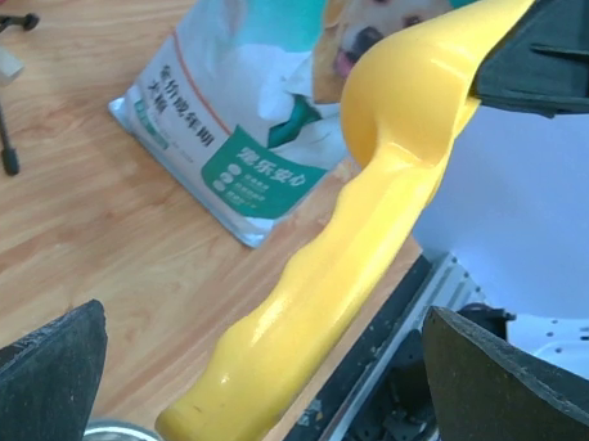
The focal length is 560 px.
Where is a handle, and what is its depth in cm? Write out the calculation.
Pixel: (271, 350)
Edge pixels: (279, 283), (342, 332)
Size in pixels = sqrt((342 - 279)^2 + (332 - 283)^2) = 80 px
Real size ≈ 2.1 cm
Depth = focal length * real size / size in pixels = 560 * 2.1 / 80 = 14.7 cm
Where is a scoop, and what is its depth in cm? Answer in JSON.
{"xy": [408, 102], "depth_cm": 17.5}
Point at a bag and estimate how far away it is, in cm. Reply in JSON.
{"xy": [225, 108], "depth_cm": 47.9}
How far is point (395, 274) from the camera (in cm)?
76.3
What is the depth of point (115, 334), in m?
0.459
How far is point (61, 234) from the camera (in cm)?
47.3
